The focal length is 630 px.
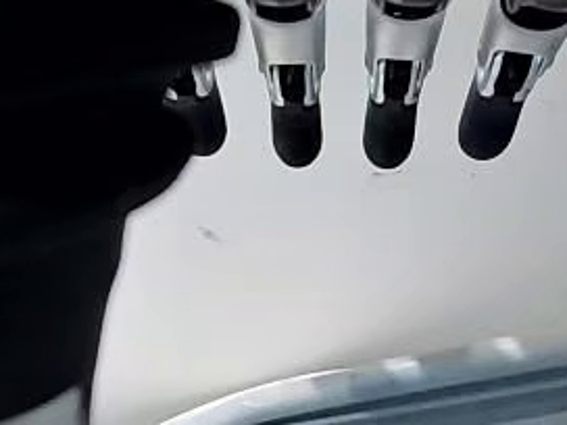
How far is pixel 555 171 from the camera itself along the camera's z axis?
51.5 centimetres

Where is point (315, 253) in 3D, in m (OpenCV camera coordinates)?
(0.030, 0.038, 0.577)

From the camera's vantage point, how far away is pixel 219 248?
0.58 meters

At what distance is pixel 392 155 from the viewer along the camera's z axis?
7.86 inches

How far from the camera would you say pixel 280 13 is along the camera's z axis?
0.485 ft

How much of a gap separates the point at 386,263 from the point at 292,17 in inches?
17.51

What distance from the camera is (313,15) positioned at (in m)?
0.15

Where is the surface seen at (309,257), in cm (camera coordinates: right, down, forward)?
(2.4, 4.2, 57.9)

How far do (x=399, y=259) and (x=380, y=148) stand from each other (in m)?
0.39

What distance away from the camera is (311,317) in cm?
59.8

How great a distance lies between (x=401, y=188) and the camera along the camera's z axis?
21.68 inches

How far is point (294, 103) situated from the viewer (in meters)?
0.18

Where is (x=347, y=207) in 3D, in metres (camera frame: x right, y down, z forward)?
(0.057, -0.004, 0.562)

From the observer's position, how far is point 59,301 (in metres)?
0.06
